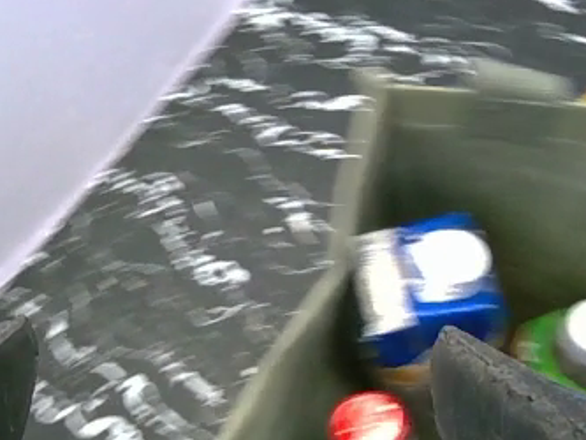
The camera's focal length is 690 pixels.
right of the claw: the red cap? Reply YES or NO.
YES
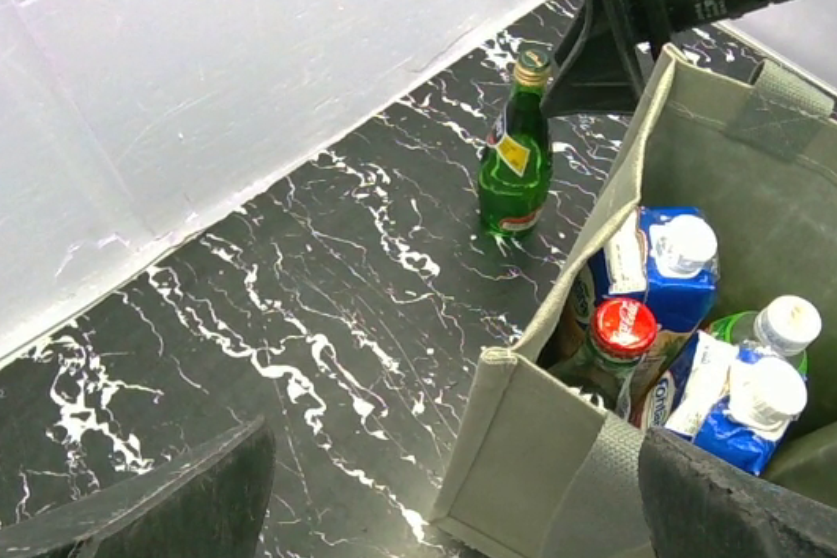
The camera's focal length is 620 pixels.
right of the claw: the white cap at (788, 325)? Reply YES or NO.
YES
